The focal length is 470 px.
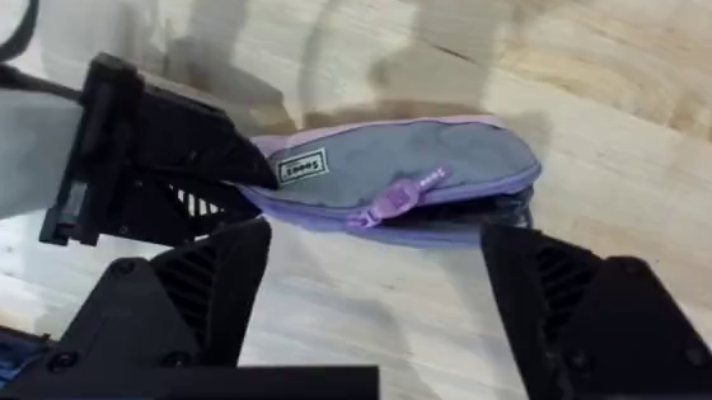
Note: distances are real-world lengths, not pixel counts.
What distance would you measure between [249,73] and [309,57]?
0.05 m

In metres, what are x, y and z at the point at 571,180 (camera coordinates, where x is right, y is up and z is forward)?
(0.179, 0.016, 0.380)

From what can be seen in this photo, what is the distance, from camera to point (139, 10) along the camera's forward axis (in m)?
0.36

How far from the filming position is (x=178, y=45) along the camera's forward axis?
1.194 feet

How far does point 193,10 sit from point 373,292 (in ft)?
0.91

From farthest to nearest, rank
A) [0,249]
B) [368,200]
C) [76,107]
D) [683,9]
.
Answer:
[0,249] > [683,9] > [368,200] > [76,107]

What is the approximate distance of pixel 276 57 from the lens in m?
0.36

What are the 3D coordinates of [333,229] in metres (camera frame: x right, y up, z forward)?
(-0.014, -0.019, 0.303)

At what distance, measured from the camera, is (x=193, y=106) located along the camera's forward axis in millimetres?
277

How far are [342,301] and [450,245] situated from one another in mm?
156

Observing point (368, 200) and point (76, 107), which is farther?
point (368, 200)

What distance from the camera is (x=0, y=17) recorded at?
36.6 centimetres

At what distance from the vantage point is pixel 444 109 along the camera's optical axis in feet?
1.20

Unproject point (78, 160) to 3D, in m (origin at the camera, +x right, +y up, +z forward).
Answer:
(-0.141, 0.020, 0.241)

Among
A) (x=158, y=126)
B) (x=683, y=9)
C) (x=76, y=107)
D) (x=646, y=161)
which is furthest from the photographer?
(x=646, y=161)

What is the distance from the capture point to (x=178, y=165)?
0.903 feet

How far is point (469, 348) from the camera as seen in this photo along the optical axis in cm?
44.4

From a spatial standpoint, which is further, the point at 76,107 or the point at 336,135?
the point at 336,135

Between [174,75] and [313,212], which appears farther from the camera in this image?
[174,75]

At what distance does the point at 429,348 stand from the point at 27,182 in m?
0.35

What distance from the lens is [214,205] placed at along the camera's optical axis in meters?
0.30

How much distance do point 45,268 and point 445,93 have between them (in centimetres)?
39.7

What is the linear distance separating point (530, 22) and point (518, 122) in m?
0.07
